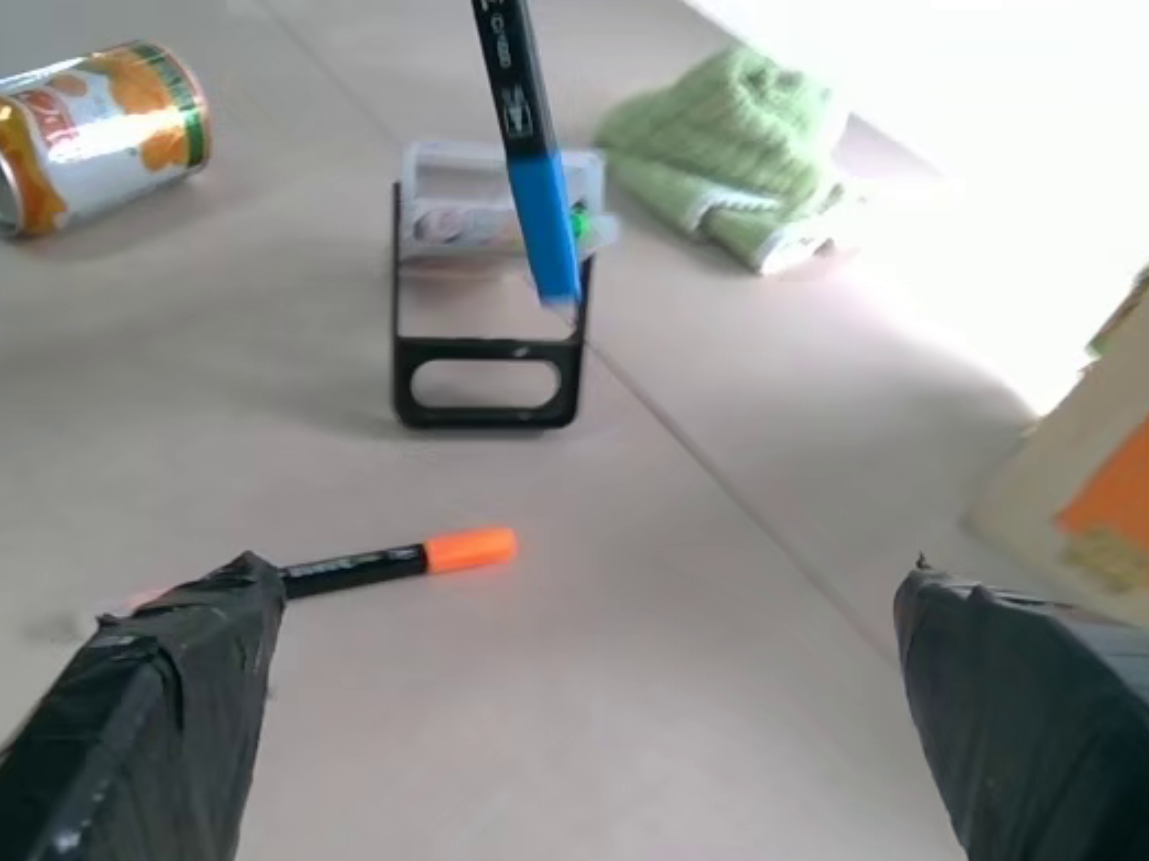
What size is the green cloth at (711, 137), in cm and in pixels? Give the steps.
True span ≈ 13.3 cm
Endpoints: (635, 99), (846, 204)
Span in the image = √((846 - 635)² + (204 - 99)²) = 236 px
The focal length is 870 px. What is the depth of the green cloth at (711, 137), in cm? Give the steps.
Distance from the camera = focal length · true span / span in the image = 870 · 13.3 / 236 = 49.0 cm
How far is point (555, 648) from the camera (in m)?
0.274
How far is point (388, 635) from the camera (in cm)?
26.6
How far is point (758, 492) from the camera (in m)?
0.340
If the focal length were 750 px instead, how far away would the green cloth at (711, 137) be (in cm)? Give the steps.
Distance from the camera = focal length · true span / span in the image = 750 · 13.3 / 236 = 42.3 cm
